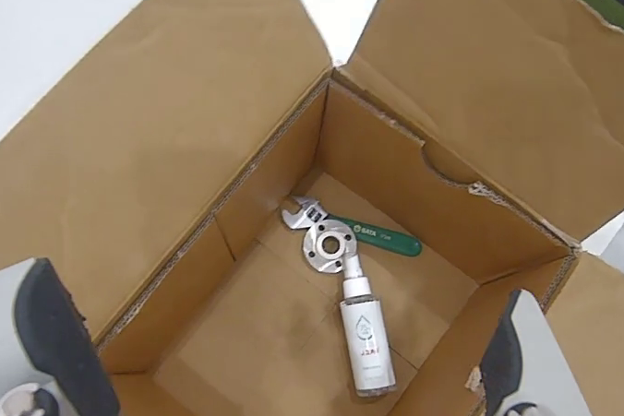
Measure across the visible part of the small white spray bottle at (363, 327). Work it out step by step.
Actual size: about 13.7 cm
Endpoints: (350, 255), (377, 396)
Size in the image = sqrt((377 - 350)^2 + (396 - 255)^2) = 144 px
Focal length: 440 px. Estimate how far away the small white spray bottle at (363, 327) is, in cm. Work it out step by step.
Depth = focal length * actual size / size in the image = 440 * 13.7 / 144 = 41.9 cm
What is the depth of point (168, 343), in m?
0.434
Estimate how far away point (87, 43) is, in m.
1.205
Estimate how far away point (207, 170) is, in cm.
29.7
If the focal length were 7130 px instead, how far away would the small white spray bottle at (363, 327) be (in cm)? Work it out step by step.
Depth = focal length * actual size / size in the image = 7130 * 13.7 / 144 = 678.3 cm
